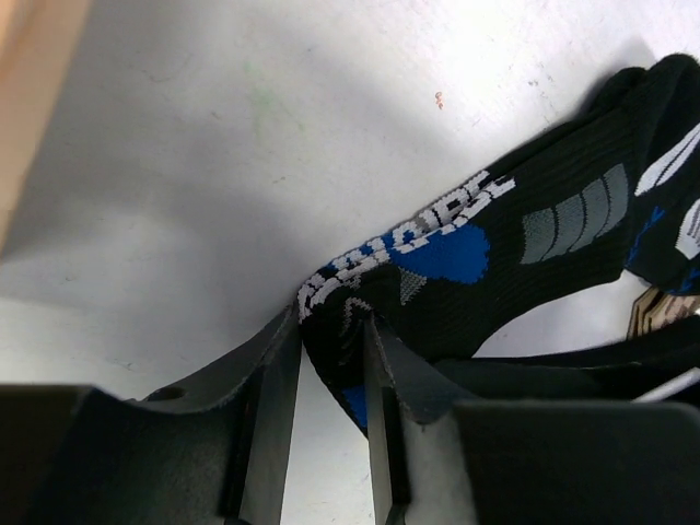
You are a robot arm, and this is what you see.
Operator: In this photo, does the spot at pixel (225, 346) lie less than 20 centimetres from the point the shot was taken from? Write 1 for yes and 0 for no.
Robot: 1
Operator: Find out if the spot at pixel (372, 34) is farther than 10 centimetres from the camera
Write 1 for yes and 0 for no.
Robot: 1
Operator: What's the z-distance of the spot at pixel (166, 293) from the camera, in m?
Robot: 0.124 metres
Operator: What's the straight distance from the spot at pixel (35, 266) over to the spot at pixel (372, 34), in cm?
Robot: 10.9 centimetres
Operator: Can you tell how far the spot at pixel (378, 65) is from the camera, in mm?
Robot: 128 millimetres
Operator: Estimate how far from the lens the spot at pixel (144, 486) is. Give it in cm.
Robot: 4.2 centimetres
